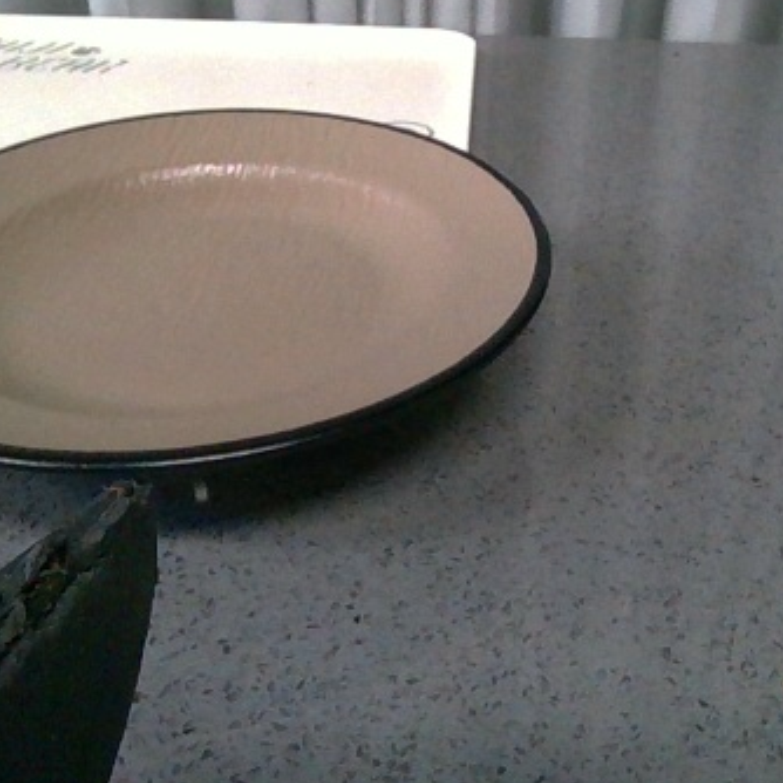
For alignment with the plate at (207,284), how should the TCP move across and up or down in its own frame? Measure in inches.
left 3.6in; down 3.7in
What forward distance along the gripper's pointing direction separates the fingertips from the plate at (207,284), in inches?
8.6in
